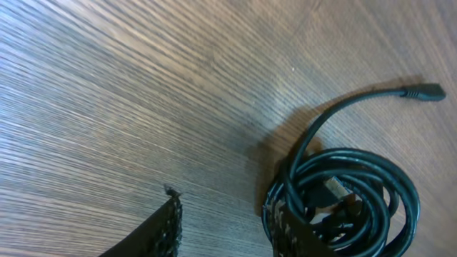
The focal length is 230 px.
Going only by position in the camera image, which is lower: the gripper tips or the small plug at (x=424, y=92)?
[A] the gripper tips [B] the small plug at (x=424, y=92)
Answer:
[A] the gripper tips
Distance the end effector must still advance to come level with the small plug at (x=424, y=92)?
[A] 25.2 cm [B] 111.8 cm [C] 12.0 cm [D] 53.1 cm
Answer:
[C] 12.0 cm
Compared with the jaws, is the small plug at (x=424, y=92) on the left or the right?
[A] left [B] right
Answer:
[B] right
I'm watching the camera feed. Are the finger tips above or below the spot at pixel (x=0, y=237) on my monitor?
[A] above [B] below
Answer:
[A] above
